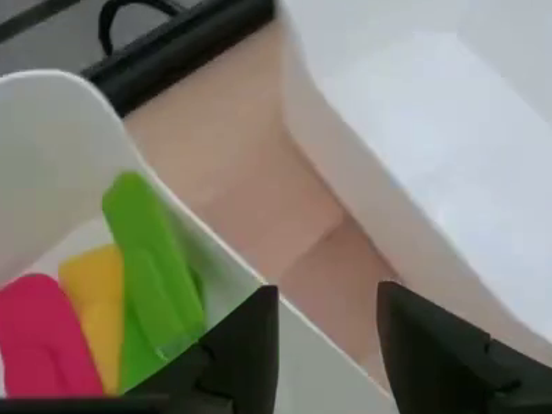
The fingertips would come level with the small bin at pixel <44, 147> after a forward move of 0.049 metres.
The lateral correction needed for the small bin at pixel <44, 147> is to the left.
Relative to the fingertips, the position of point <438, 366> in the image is lower.
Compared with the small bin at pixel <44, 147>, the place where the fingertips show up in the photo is lower.
